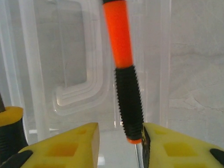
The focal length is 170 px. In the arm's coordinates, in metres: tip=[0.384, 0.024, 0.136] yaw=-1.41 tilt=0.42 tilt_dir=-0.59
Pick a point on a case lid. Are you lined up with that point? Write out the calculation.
Case lid: at (73, 48)
Where the gripper would land: (117, 128)
Error right in the picture ≈ -0.018 m
Error up in the picture ≈ 0.040 m
Picture right, in the arm's axes = (cos(yaw), sin(yaw)) = (cos(-1.41), sin(-1.41)) = (0.160, -0.987)
Picture up, in the arm's axes = (-sin(yaw), cos(yaw)) = (0.987, 0.160)
Move = error right * picture right + error up * picture up = -0.018 * (0.160, -0.987) + 0.040 * (0.987, 0.160) = (0.037, 0.024) m
Goal = tip + move = (0.384, 0.024) + (0.037, 0.024) = (0.421, 0.048) m
Length of the move = sqrt(0.037^2 + 0.024^2) = 0.044 m
Lined up (within 0.02 m)? 0.044 >= 0.02, so no
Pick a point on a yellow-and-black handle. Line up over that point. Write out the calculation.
Yellow-and-black handle: at (1, 129)
Where the gripper would land: (117, 128)
Error right in the picture ≈ -0.055 m
Error up in the picture ≈ 0.009 m
Picture right, in the arm's axes = (cos(yaw), sin(yaw)) = (cos(-1.41), sin(-1.41)) = (0.160, -0.987)
Picture up, in the arm's axes = (-sin(yaw), cos(yaw)) = (0.987, 0.160)
Move = error right * picture right + error up * picture up = -0.055 * (0.160, -0.987) + 0.009 * (0.987, 0.160) = (0.000, 0.056) m
Goal = tip + move = (0.384, 0.024) + (0.000, 0.056) = (0.384, 0.080) m
Length of the move = sqrt(0.000^2 + 0.056^2) = 0.056 m
Lined up before moving (within 0.02 m)? 0.056 >= 0.02, so no
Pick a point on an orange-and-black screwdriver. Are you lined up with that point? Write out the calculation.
Orange-and-black screwdriver: at (119, 44)
Where the gripper would land: (117, 128)
Error right in the picture ≈ 0.000 m
Error up in the picture ≈ 0.047 m
Picture right, in the arm's axes = (cos(yaw), sin(yaw)) = (cos(-1.41), sin(-1.41)) = (0.160, -0.987)
Picture up, in the arm's axes = (-sin(yaw), cos(yaw)) = (0.987, 0.160)
Move = error right * picture right + error up * picture up = 0.000 * (0.160, -0.987) + 0.047 * (0.987, 0.160) = (0.046, 0.008) m
Goal = tip + move = (0.384, 0.024) + (0.046, 0.008) = (0.430, 0.032) m
Length of the move = sqrt(0.046^2 + 0.008^2) = 0.047 m
Lined up (within 0.02 m)? 0.047 >= 0.02, so no
